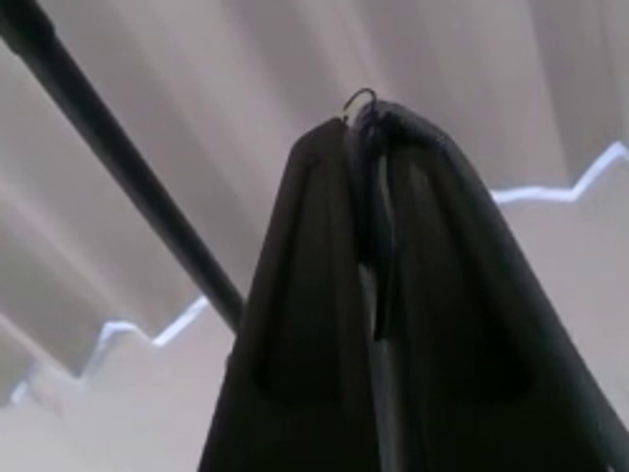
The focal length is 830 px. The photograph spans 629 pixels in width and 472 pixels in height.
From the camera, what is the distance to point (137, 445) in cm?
149.9

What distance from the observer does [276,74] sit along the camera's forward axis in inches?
47.68

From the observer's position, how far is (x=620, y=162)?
4.894ft

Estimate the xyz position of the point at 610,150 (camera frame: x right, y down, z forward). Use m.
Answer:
(0.528, -0.155, 1.482)

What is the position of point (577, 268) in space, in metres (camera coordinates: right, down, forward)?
(0.443, 0.054, 1.416)

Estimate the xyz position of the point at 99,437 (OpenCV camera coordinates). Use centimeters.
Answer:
(-39.5, 37.0, 153.1)

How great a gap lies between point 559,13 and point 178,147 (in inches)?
24.16

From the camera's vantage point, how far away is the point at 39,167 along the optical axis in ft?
4.146

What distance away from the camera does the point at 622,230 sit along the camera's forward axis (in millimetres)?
1427

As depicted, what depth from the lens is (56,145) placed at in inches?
48.97

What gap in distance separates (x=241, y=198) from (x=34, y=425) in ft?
2.016

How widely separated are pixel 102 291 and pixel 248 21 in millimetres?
640

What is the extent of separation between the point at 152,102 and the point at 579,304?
2.505 feet

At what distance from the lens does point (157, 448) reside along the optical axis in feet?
4.873

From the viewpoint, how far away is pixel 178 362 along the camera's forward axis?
156.5 centimetres

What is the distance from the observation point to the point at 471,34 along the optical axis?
1216 millimetres
